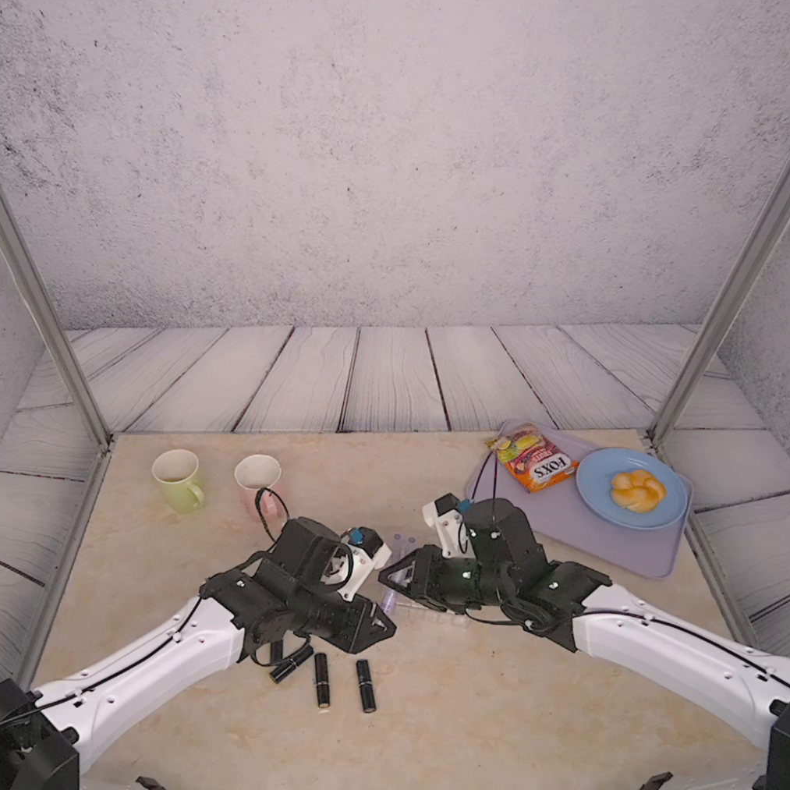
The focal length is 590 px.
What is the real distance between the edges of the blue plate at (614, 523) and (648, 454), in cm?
18.8
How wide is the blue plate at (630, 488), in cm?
19.7
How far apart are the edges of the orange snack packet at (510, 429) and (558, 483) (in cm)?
14.5
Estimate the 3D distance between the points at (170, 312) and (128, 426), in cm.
32.4
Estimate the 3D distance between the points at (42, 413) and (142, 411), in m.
0.211
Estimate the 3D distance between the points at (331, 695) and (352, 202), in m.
0.752
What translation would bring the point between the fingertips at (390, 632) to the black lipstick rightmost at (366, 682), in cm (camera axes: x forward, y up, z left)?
10.1, -10.2, 2.9
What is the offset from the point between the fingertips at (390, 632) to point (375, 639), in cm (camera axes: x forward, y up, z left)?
-3.8, 0.1, 2.1
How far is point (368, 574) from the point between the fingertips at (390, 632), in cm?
10.6
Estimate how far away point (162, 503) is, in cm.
110.7
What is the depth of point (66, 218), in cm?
92.6
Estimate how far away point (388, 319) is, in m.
1.071
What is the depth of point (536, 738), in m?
0.843
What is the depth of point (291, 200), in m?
0.910
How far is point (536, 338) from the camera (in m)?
1.093
